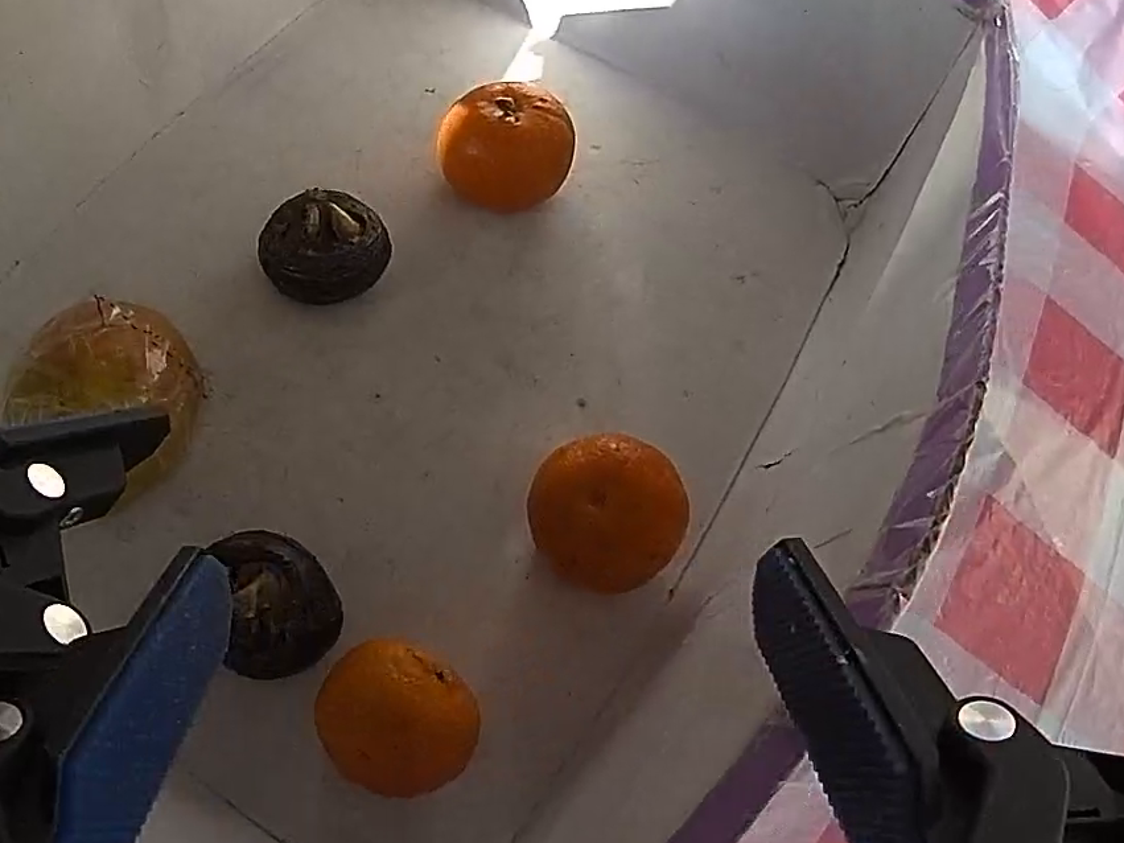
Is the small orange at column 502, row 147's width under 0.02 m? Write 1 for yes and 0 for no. 0
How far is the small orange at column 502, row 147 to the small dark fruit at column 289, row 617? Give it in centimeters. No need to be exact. Around 16 cm
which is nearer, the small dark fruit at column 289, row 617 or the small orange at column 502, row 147 The small dark fruit
